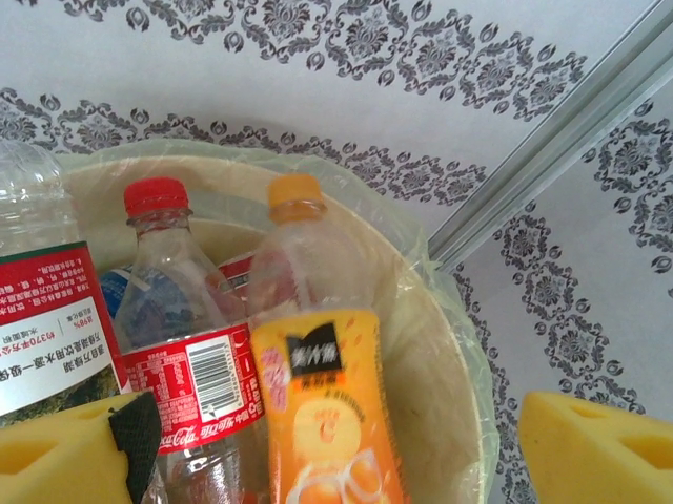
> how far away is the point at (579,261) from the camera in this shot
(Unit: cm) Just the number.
39.4
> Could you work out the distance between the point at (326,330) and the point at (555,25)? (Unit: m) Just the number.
0.304
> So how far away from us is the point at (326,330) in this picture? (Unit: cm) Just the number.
18.0
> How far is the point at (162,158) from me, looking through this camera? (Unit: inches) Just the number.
8.7
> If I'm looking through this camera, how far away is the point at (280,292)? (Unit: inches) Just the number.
7.8
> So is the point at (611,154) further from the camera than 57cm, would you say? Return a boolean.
false
